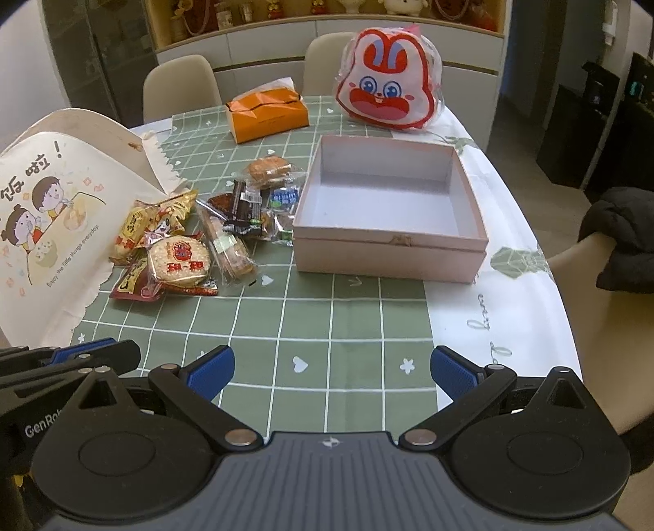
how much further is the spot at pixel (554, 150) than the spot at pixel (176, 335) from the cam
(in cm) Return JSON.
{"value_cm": 134.1}
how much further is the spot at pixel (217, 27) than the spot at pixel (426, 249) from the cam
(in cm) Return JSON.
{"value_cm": 78.4}
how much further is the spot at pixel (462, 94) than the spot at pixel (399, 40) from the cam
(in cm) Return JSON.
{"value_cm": 72.7}
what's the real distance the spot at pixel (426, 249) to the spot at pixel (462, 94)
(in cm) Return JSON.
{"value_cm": 129.2}
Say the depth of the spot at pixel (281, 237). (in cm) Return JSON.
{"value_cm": 36.8}
